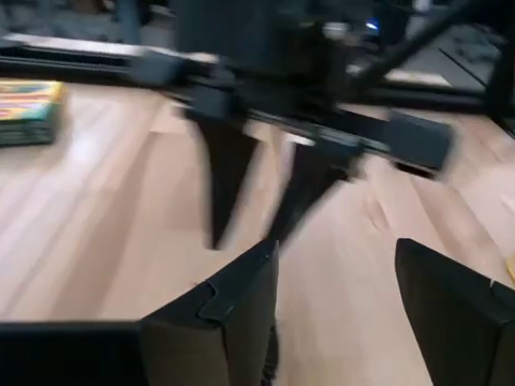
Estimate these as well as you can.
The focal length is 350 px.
Operator: The box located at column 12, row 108 left of the gripper?
Robot: yes
Operator: How far is the box beyond where the jaws currently end, along the gripper axis? Tell me briefly.
Robot: 234 mm ahead.
Operator: Up or down, and how much, to bring the fingers in line with the box in the wrist camera picture? Answer in a sentence.
Robot: It's 22 mm up.
